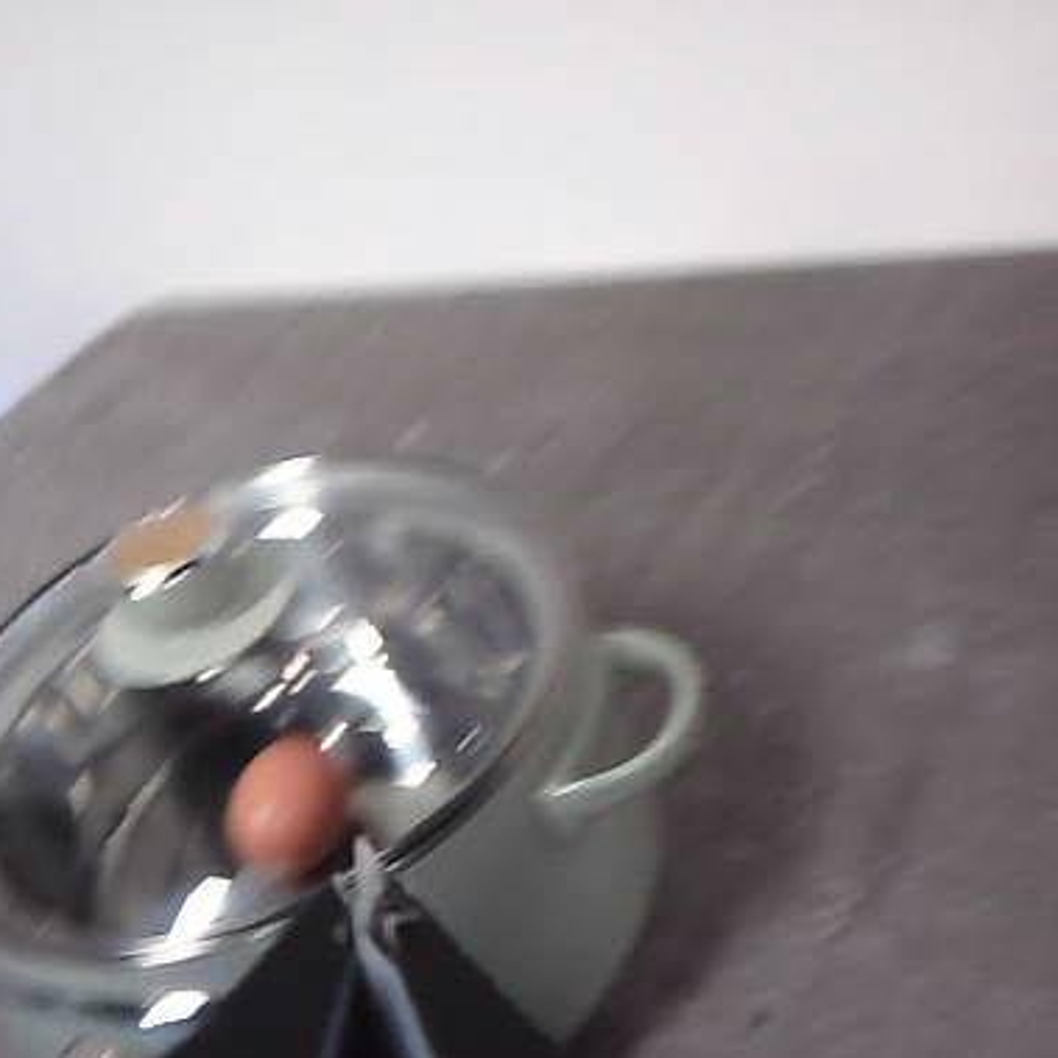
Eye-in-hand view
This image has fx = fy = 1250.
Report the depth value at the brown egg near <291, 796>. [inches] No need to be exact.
About 18 in.
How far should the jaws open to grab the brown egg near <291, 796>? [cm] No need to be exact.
Best guess: 5 cm.
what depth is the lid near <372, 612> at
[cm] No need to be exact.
51 cm, roughly.
